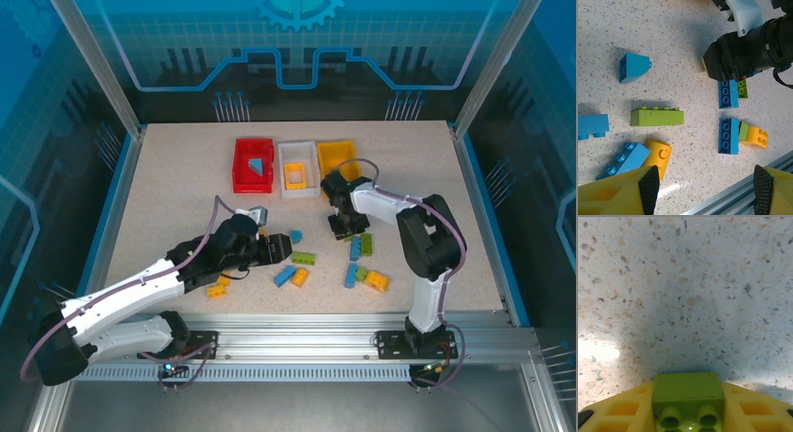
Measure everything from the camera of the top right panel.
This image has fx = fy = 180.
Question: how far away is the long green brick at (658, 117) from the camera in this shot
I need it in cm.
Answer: 23.2

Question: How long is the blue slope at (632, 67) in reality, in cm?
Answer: 4.3

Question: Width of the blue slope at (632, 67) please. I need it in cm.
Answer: 3.1

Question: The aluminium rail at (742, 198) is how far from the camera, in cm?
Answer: 36.1

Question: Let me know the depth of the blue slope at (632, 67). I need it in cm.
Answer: 21.9

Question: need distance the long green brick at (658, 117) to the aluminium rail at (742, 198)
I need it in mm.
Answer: 250

